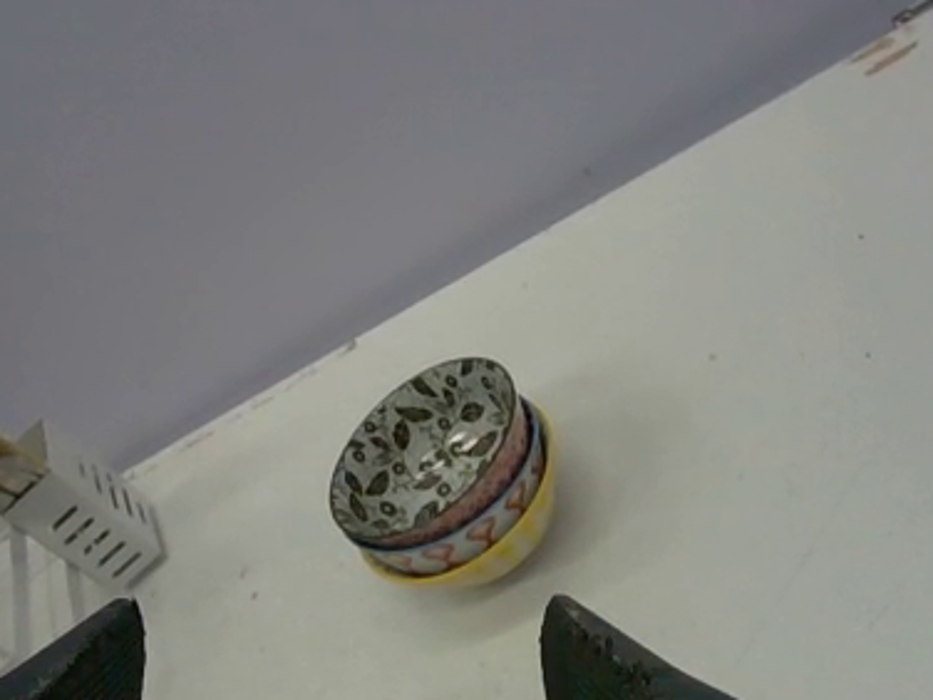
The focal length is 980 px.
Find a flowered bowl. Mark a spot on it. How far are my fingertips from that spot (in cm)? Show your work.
Where the fingertips would meet: at (343, 602), depth ≈ 14.9 cm
Flowered bowl: at (440, 445), depth ≈ 54.7 cm
Forward = object depth − fingertip depth = 54.7 − 14.9 = 39.8 cm
Right of the fingertips ≈ 5.1 cm
Down from the fingertips ≈ -4.0 cm
Distance = √(forward² + right² + down²) = √(39.8² + 5.1² + (-4.0)²) = 40.3 cm
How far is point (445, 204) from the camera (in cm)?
70.5
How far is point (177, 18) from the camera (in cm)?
60.4
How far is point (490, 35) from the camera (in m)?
0.621
